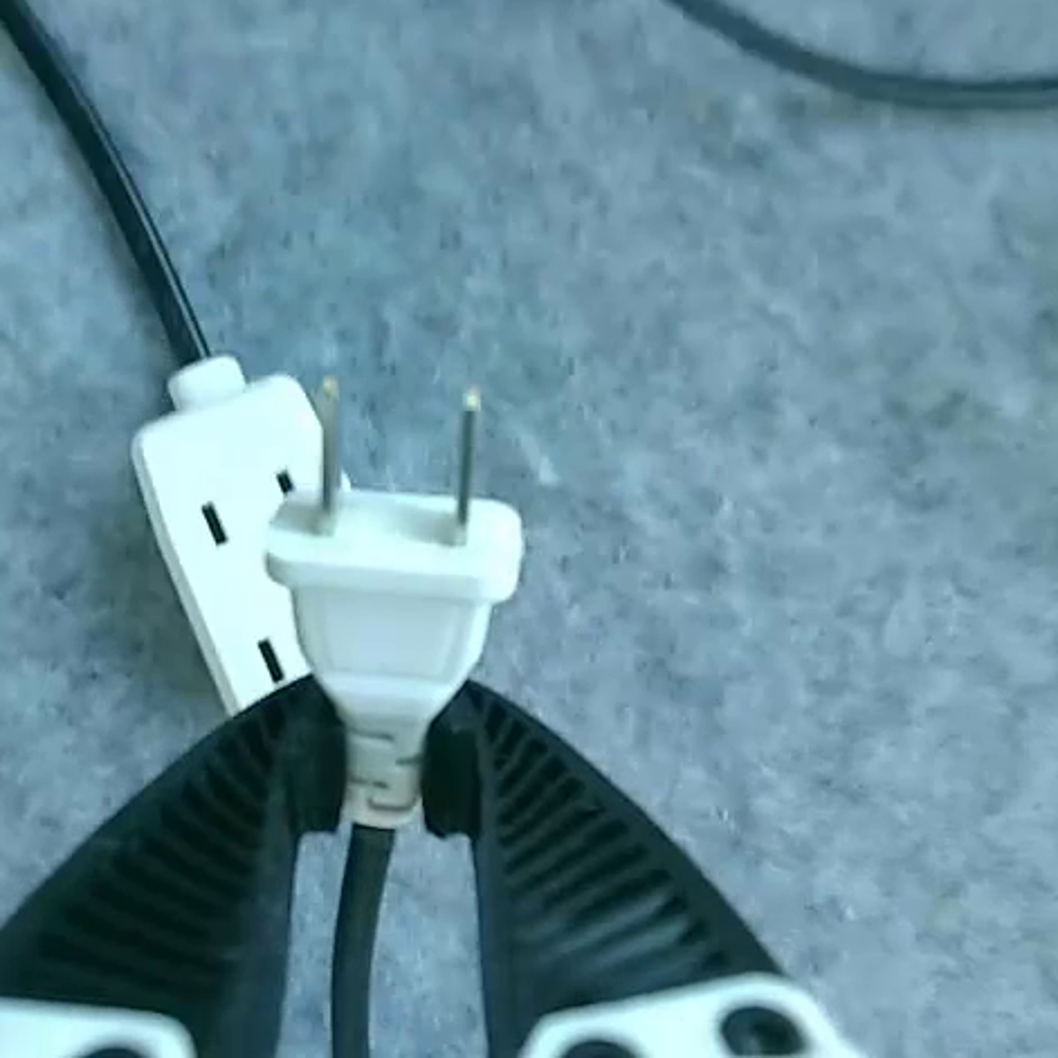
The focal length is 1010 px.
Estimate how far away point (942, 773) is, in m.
0.173
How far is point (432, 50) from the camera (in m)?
0.167
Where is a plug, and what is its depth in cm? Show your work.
Location: (394, 576)
Edges: (268, 549), (485, 635)
Size in pixels = sqrt((485 - 268)^2 + (635 - 549)^2) = 233 px
Physical size ≈ 2.2 cm
Distance from the camera = focal length * physical size / size in pixels = 1010 * 2.2 / 233 = 9.5 cm
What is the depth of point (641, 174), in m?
0.170
